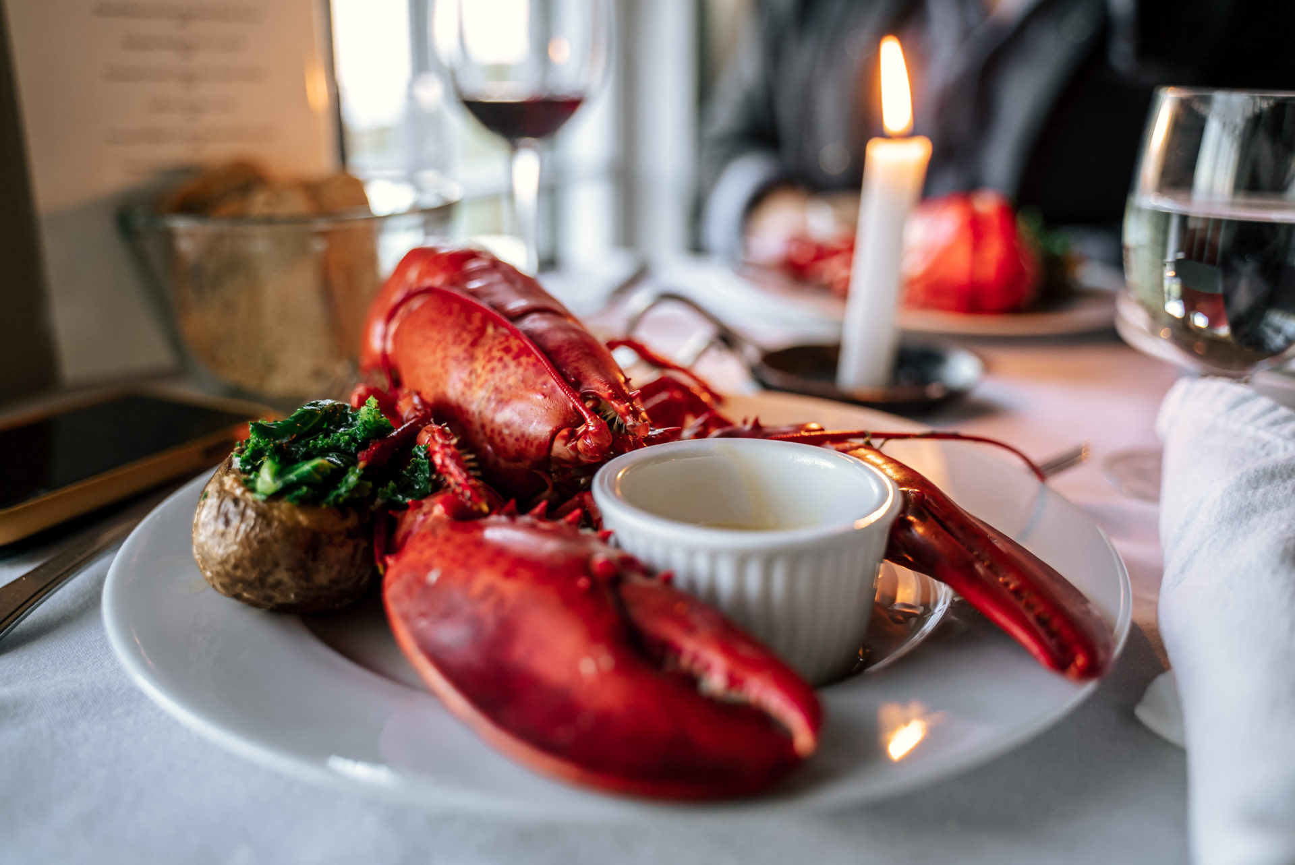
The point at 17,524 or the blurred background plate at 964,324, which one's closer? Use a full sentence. From the camera's viewpoint, the closer of the blurred background plate at 964,324 and the point at 17,524 is the point at 17,524.
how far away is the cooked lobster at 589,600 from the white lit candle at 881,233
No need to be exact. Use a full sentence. The white lit candle at 881,233 and the cooked lobster at 589,600 are 15 inches apart.
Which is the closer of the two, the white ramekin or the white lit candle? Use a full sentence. Out of the white ramekin and the white lit candle, closest to the camera is the white ramekin.
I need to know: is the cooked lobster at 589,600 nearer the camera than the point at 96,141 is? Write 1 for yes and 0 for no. 1
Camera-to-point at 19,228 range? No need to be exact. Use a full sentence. The distance between the camera and the point at 19,228 comes out to 24 inches.
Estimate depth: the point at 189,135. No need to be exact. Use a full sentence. Looking through the camera, the point at 189,135 is about 27 inches away.
